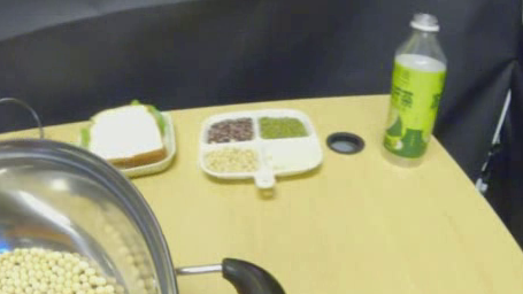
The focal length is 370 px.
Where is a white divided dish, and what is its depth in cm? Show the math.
Location: (286, 156)
Opposite edges: (199, 154), (320, 144)
Size in the image = √((320 − 199)² + (154 − 144)²) = 121 px
Physical size ≈ 16.3 cm
Depth = focal length × physical size / size in the image = 370 × 16.3 / 121 = 49.8 cm
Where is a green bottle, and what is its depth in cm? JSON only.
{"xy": [418, 76], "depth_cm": 35.8}
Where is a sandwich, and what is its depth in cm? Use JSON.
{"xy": [122, 137], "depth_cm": 51.4}
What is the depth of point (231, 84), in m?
0.73
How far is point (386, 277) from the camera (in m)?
0.31
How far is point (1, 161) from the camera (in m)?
0.23
